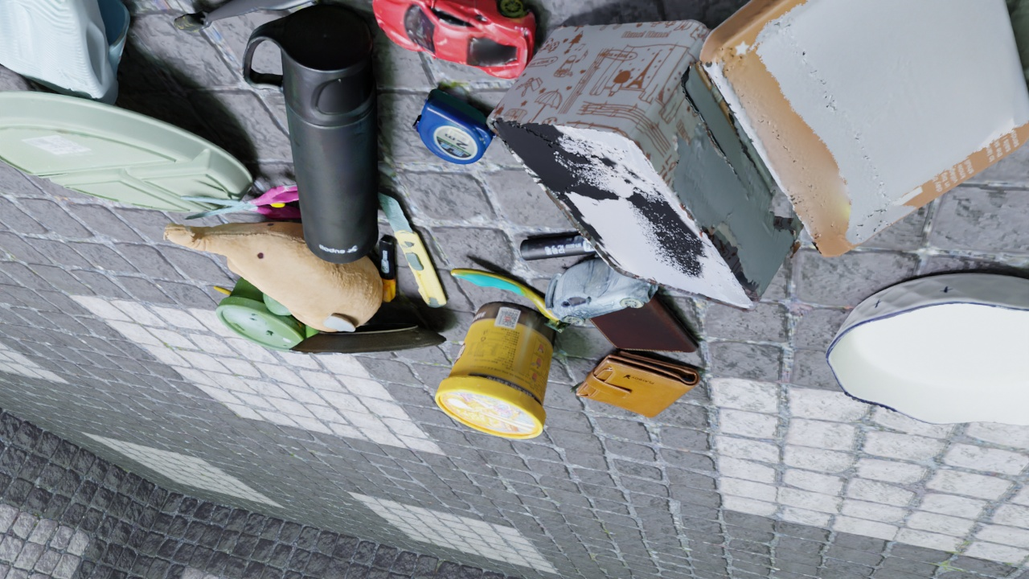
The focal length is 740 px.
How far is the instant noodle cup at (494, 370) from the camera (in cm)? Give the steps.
Edges: (496, 302), (496, 436)
Actual size across the line of sight ~ 14.5 cm
Size in the image = 436 - 302 = 134 px
Depth = focal length * actual size / size in the image = 740 * 14.5 / 134 = 80.1 cm
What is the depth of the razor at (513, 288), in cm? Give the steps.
Edges: (455, 268), (564, 326)
Actual size across the line of sight ~ 12.5 cm
Size in the image = sqrt((564 - 455)**2 + (326 - 268)**2) = 123 px
Depth = focal length * actual size / size in the image = 740 * 12.5 / 123 = 75.2 cm
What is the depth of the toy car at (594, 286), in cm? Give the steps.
Edges: (552, 314), (657, 285)
Actual size across the line of sight ~ 9.6 cm
Size in the image = sqrt((657 - 552)**2 + (314 - 285)**2) = 109 px
Depth = focal length * actual size / size in the image = 740 * 9.6 / 109 = 65.2 cm
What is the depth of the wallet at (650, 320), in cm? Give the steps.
Edges: (591, 319), (697, 347)
Actual size across the line of sight ~ 10.8 cm
Size in the image = sqrt((697 - 591)**2 + (347 - 319)**2) = 110 px
Depth = focal length * actual size / size in the image = 740 * 10.8 / 110 = 72.7 cm
